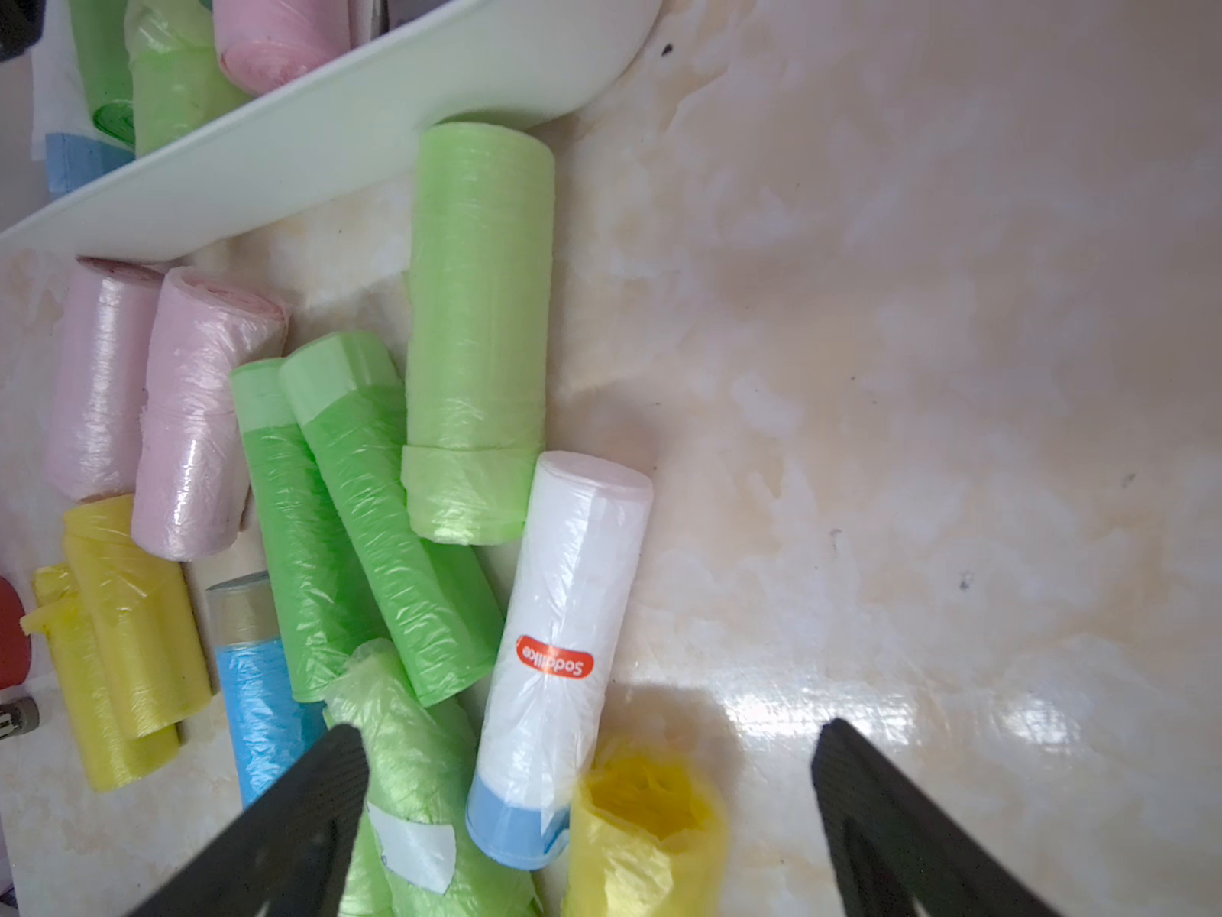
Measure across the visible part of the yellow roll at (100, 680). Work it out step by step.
True span ~ 13.2 cm
Edges: (52, 567), (141, 777)
Apparent span = sqrt((141 - 52)**2 + (777 - 567)**2) = 228 px
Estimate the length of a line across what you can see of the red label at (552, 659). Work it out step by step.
True span ~ 2.7 cm
Edges: (516, 649), (591, 670)
Apparent span = sqrt((591 - 516)**2 + (670 - 649)**2) = 78 px
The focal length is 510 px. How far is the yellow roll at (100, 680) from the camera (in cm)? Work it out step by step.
Distance = focal length * true span / apparent span = 510 * 13.2 / 228 = 29.5 cm
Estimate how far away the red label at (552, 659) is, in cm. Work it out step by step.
Distance = focal length * true span / apparent span = 510 * 2.7 / 78 = 17.7 cm
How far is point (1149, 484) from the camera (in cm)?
14.5
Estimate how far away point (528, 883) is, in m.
0.23
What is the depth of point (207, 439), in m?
0.25
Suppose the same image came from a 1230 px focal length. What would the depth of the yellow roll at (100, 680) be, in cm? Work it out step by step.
Distance = focal length * true span / apparent span = 1230 * 13.2 / 228 = 71.2 cm
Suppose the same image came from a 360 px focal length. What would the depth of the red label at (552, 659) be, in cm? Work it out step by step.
Distance = focal length * true span / apparent span = 360 * 2.7 / 78 = 12.5 cm
